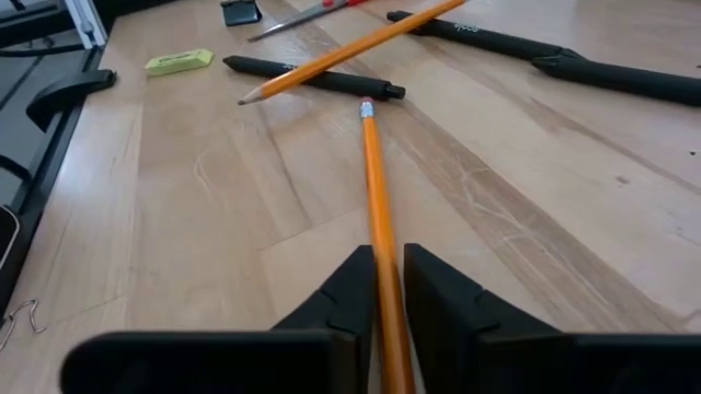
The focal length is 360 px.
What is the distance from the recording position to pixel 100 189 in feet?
0.38

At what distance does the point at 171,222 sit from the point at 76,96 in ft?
0.42

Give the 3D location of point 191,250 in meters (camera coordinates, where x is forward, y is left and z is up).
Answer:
(0.091, 0.042, -0.014)

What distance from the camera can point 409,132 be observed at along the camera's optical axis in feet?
0.38

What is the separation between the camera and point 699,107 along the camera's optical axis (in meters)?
0.11

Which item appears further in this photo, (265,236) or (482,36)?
(482,36)

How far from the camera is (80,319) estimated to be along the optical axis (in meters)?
0.09

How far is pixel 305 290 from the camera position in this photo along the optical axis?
0.08m

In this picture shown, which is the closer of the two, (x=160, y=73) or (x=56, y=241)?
(x=56, y=241)

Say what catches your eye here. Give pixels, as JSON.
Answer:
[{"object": "orange pencil", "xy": [372, 174]}]

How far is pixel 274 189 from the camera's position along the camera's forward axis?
102 mm

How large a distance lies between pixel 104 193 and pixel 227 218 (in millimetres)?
49

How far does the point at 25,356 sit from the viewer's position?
8.3cm

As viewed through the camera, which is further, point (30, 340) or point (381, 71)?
point (381, 71)

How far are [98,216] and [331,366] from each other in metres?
0.11

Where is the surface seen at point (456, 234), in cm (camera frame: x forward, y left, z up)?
(8.9, -2.6, -0.9)

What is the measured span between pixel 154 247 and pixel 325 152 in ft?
0.18

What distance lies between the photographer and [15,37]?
23.6cm
